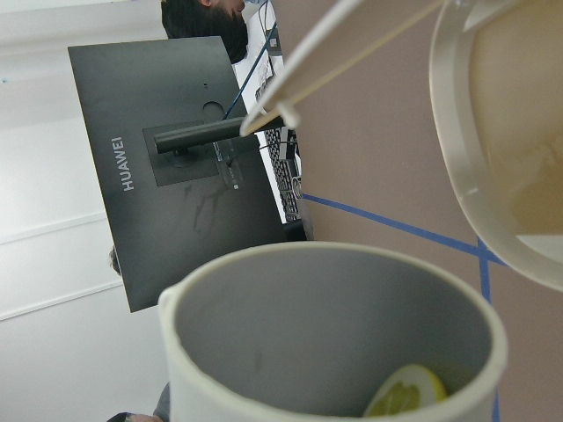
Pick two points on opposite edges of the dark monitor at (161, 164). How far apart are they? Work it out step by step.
Actual span ≈ 31.7 cm
Edges: (98, 180), (257, 141)
Span in the image = √((257 − 98)² + (180 − 141)²) = 164 px
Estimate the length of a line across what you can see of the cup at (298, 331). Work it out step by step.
Actual span ≈ 9.6 cm
Edges: (163, 331), (504, 331)
Span in the image = 504 − 163 = 341 px
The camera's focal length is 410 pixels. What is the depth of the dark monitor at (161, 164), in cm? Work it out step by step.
Depth = focal length × actual span ÷ span in the image = 410 × 31.7 ÷ 164 = 79.2 cm
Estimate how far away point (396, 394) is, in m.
0.126
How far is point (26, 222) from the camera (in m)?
2.299
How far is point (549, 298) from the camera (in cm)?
31.6
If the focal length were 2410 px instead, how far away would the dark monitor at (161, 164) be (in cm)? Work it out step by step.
Depth = focal length × actual span ÷ span in the image = 2410 × 31.7 ÷ 164 = 465.8 cm
